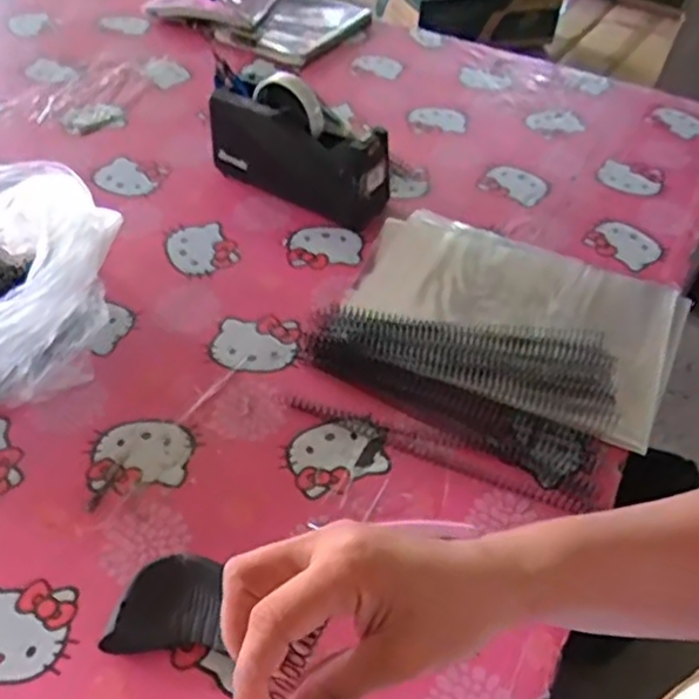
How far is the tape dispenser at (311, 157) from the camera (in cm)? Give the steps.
Edges: (208, 102), (389, 182)
True size ≈ 21.7 cm
Size in pixels = √((389 - 208)² + (182 - 102)²) = 198 px
Focal length ≈ 730 px
Depth = focal length · true size / size in pixels = 730 · 21.7 / 198 = 80.0 cm
